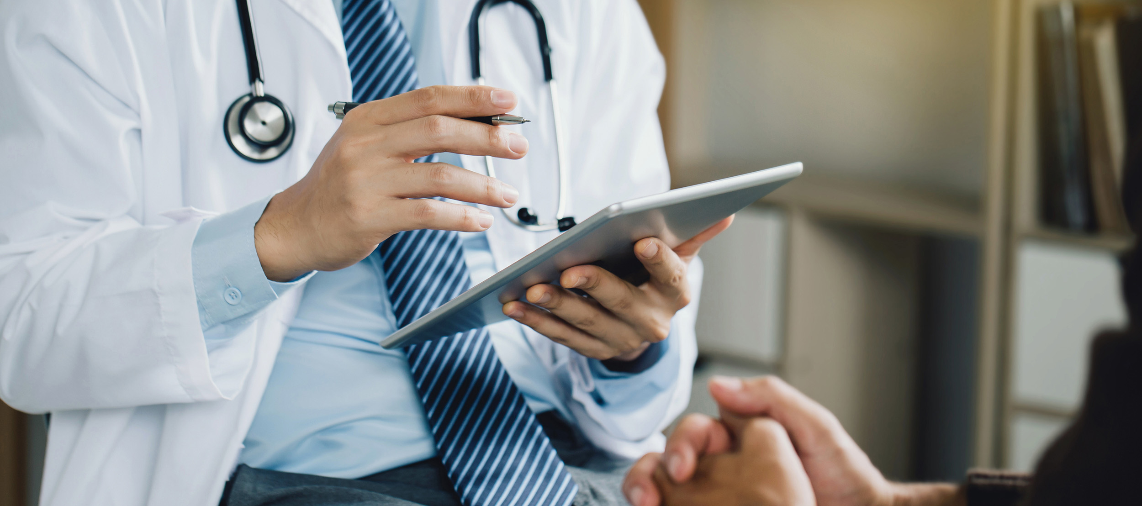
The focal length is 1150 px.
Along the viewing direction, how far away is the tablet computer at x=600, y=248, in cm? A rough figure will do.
63 cm.
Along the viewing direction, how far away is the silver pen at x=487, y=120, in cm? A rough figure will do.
63 cm.
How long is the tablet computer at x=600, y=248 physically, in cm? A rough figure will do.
25 cm.
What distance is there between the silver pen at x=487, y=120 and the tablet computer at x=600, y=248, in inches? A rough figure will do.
4 in.
